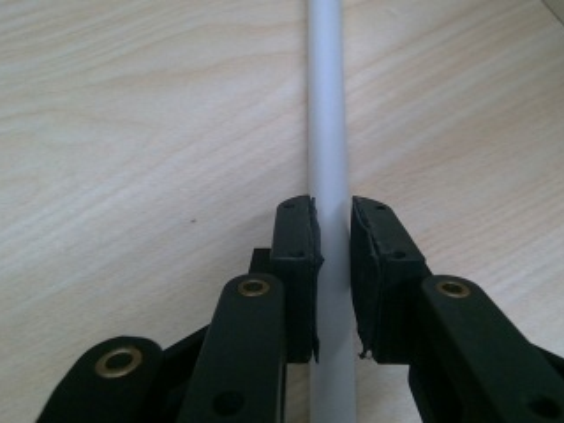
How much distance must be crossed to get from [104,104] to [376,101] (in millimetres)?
91

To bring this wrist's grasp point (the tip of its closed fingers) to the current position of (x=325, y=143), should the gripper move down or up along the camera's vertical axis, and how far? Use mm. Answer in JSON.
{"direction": "up", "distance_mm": 25}

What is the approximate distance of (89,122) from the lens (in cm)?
12.5

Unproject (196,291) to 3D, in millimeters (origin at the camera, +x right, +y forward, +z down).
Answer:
(-24, 108, 23)

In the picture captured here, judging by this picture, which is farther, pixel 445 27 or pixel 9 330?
pixel 445 27

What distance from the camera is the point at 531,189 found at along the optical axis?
0.393 feet

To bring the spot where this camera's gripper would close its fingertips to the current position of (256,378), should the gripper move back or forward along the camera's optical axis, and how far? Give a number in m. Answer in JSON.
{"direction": "back", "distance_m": 0.060}

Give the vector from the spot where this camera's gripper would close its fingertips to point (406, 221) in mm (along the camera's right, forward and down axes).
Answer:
(23, 4, -3)

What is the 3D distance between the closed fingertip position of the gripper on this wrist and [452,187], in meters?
0.04

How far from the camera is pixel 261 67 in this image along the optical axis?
133mm

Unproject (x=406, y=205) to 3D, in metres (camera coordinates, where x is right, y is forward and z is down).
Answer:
(0.039, 0.118, -0.002)

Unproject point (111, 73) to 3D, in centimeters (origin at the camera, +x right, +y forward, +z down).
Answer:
(-5.8, 13.2, -4.7)

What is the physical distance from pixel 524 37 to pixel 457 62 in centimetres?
3.1

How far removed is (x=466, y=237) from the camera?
11.5cm

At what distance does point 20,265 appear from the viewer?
0.11 metres

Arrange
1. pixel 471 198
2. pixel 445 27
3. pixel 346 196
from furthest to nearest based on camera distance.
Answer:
pixel 445 27
pixel 471 198
pixel 346 196

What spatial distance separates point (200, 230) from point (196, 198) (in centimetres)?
1.0

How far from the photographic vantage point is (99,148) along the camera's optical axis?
0.12 meters

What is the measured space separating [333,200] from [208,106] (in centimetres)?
5.8

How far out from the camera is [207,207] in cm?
11.6

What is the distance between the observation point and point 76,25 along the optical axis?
0.14m

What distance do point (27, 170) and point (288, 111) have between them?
3.28 inches

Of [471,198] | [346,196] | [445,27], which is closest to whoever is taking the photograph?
[346,196]

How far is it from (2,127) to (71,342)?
0.07 m

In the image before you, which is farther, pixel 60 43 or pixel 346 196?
pixel 60 43

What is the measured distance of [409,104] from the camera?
129 mm

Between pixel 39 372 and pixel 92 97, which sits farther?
pixel 92 97
